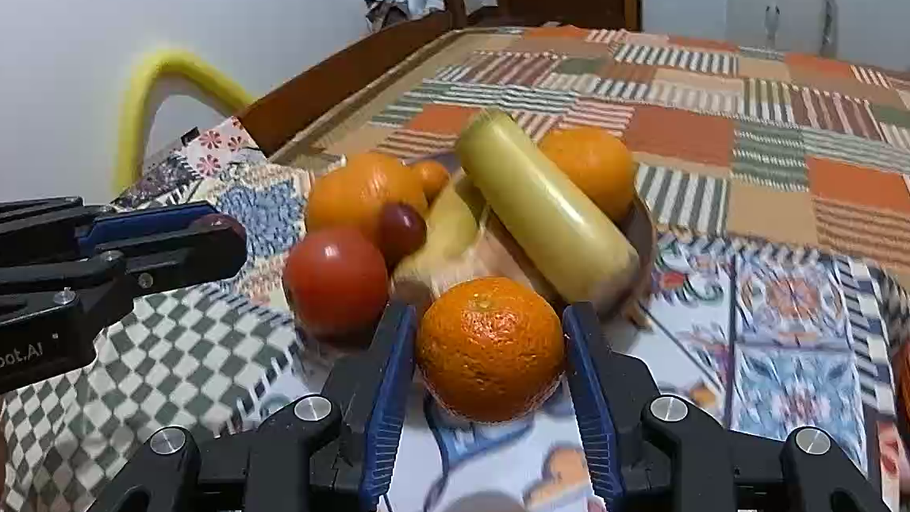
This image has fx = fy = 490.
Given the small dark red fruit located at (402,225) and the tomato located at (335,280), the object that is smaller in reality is the small dark red fruit.
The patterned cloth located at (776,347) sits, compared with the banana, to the right in the photo.
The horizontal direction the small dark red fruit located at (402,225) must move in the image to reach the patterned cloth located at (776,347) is right.
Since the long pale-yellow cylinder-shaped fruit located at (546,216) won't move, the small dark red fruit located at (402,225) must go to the right in the image to meet it.
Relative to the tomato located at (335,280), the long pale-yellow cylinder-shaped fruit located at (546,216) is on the right in the image.
